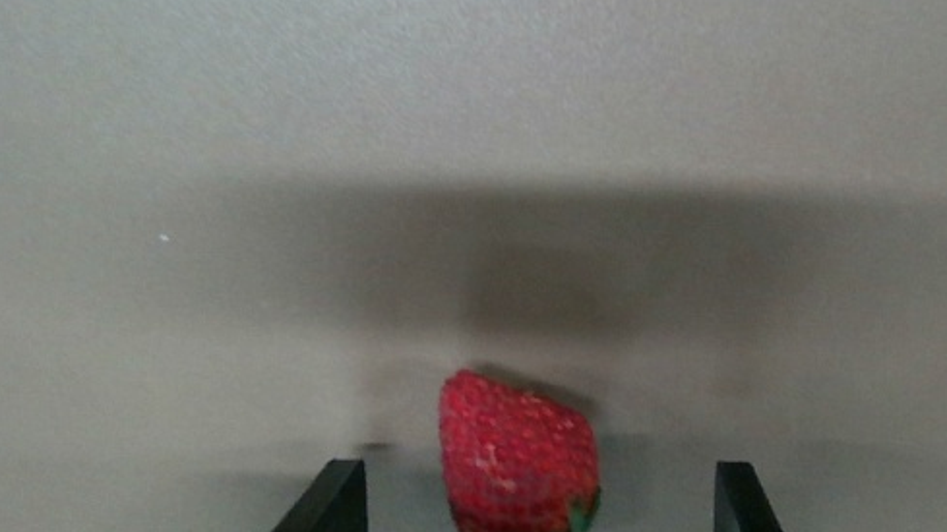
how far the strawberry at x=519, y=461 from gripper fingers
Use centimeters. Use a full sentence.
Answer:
Distance from the claw tips to the strawberry at x=519, y=461 is estimated at 3.3 centimeters.
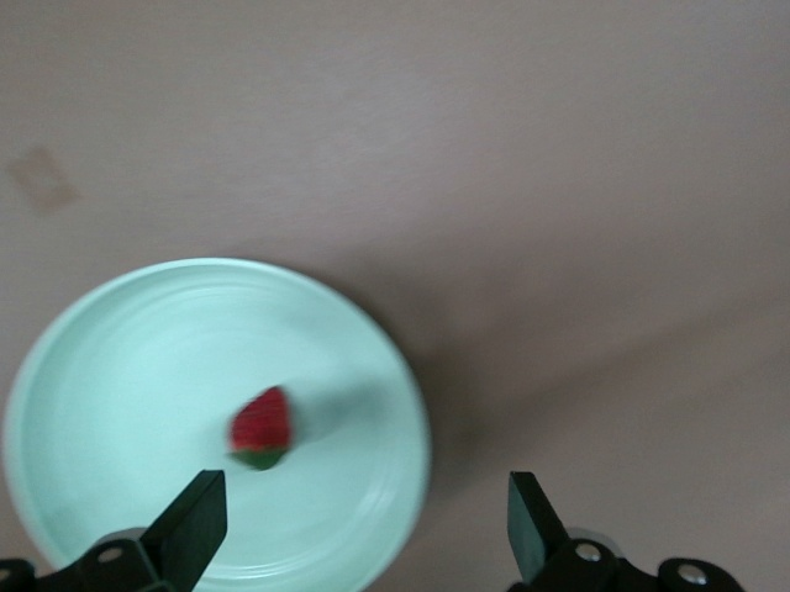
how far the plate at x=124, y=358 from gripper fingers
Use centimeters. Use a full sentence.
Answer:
Distance from the claw tips to the plate at x=124, y=358 is estimated at 15.2 centimeters.
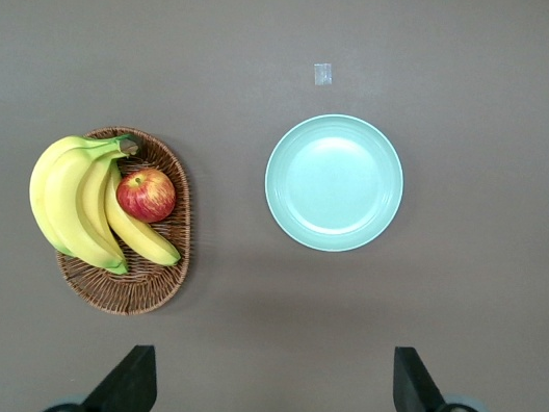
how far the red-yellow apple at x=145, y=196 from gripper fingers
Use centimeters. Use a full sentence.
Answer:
Distance from the claw tips to the red-yellow apple at x=145, y=196 is estimated at 44.1 centimeters.
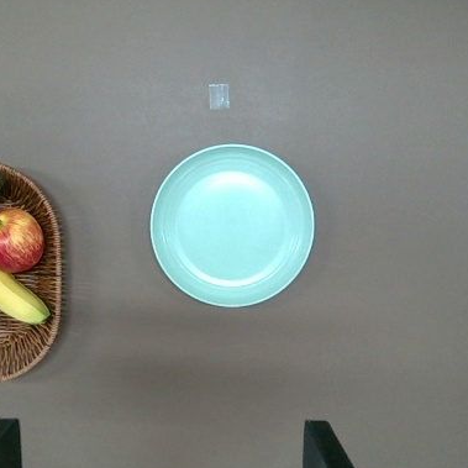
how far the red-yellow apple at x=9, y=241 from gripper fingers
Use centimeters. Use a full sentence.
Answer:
Distance from the claw tips to the red-yellow apple at x=9, y=241 is estimated at 44.0 centimeters.
